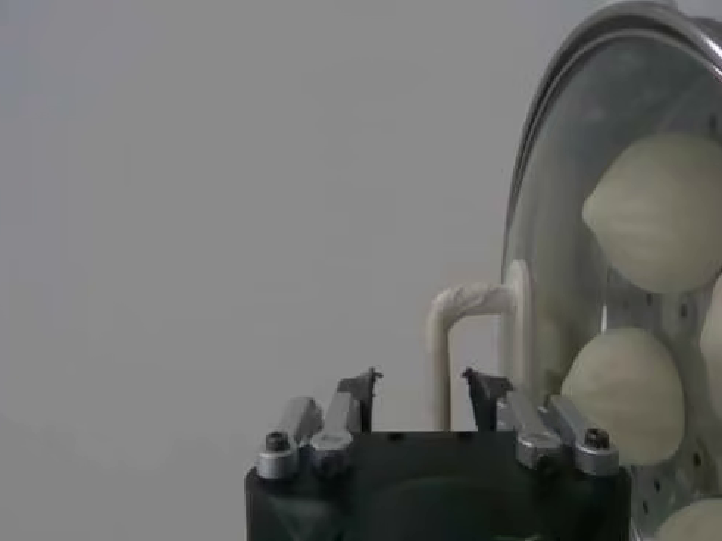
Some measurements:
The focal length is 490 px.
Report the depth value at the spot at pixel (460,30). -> Its depth is about 20.0 inches.
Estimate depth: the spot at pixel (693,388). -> Its depth is about 9.4 inches.
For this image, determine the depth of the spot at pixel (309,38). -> Approximately 20.3 inches.
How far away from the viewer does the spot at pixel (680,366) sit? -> 9.8 inches.
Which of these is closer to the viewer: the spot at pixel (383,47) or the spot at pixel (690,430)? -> The spot at pixel (690,430) is the nearer one.
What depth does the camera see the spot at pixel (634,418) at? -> 9.5 inches or so.
